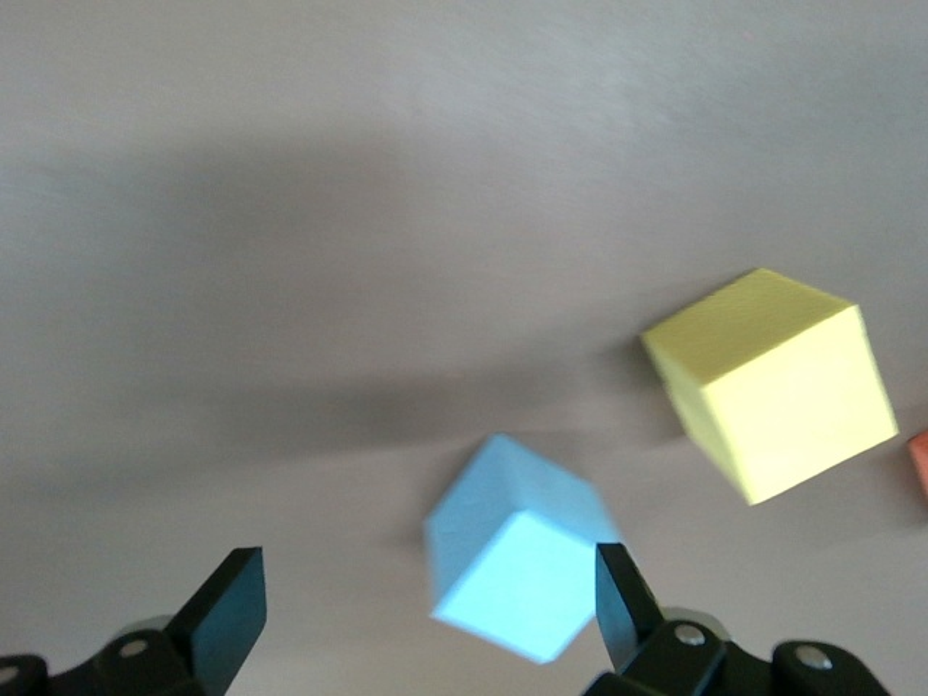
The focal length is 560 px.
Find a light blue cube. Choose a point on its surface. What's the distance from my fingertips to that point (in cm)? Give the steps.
Where the fingertips would meet: at (430, 554), depth ≈ 16.4 cm
Light blue cube: at (515, 569), depth ≈ 22.3 cm
Ahead = object depth - fingertip depth = 22.3 - 16.4 = 5.9 cm
Right of the fingertips ≈ 3.0 cm
Down from the fingertips ≈ 2.8 cm
Straight-line distance = sqrt(ahead^2 + right^2 + down^2) = sqrt(5.9^2 + 3.0^2 + 2.8^2) = 7.2 cm
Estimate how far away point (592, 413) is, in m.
0.269
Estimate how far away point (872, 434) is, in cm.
21.3
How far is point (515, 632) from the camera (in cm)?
23.4
